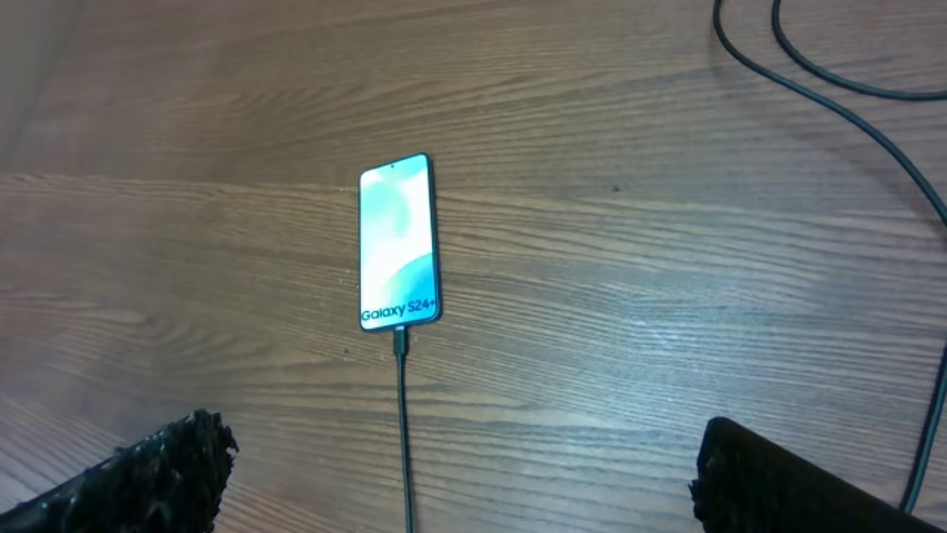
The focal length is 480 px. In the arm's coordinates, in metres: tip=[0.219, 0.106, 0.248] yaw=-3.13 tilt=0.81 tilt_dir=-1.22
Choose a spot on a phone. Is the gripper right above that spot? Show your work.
Phone: pixel (400, 268)
Where the gripper would land: (598, 431)
Offset right in the picture ≈ -0.156 m
Offset up in the picture ≈ 0.132 m
Picture right, in the arm's axes = (cos(yaw), sin(yaw)) = (cos(-3.13), sin(-3.13)) = (-1.000, -0.012)
Picture up, in the arm's axes = (-sin(yaw), cos(yaw)) = (0.012, -1.000)
Move = offset right × picture right + offset up × picture up = -0.156 × (-1.000, -0.012) + 0.132 × (0.012, -1.000) = (0.158, -0.130) m
Goal = tip + move = (0.219, 0.106) + (0.158, -0.130) = (0.377, -0.024) m
Distance to move = √(0.158² + (-0.130)²) = 0.205 m
Lined up (within 0.02 m)? 0.205 ≥ 0.02, so no
